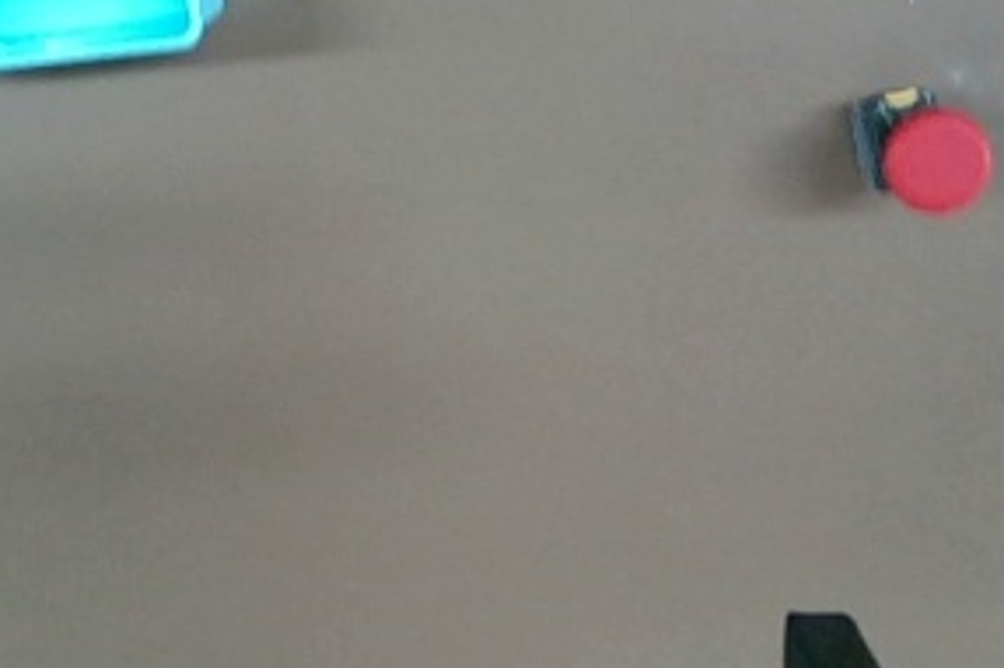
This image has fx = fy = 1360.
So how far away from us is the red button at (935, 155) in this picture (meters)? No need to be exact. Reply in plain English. The depth is 0.49 meters.
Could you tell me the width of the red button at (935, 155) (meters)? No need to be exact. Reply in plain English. It measures about 0.04 meters.
